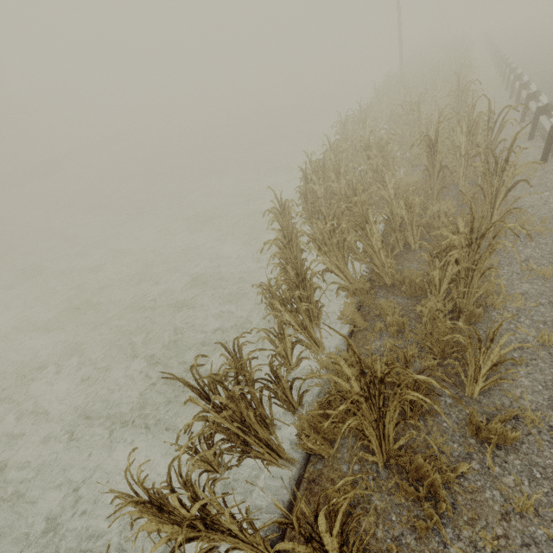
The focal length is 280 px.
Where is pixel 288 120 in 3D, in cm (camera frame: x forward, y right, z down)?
(2744, 116, -1548)

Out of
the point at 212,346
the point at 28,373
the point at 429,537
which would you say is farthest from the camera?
the point at 28,373

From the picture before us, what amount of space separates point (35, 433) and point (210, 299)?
4.12 m

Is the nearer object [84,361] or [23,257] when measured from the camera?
[84,361]

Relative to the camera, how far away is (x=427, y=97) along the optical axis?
13219 mm

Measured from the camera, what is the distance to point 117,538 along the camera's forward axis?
3500 millimetres

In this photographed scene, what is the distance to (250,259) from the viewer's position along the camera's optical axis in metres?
8.12

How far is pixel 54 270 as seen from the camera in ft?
38.2

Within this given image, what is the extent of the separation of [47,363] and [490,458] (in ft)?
28.5

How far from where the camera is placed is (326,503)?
289 centimetres

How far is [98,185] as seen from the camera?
2525cm

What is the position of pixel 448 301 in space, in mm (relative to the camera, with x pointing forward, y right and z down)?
(4027, 2498, 359)

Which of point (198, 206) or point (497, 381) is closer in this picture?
point (497, 381)

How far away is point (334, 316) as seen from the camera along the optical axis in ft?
17.7

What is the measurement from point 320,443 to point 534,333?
10.5ft

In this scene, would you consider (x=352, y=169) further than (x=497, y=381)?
Yes

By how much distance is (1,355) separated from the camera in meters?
7.58

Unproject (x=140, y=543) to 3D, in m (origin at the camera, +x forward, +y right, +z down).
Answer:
(3.40, -1.67, 3.28)

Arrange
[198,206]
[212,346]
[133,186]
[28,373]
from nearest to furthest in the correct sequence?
[212,346] → [28,373] → [198,206] → [133,186]
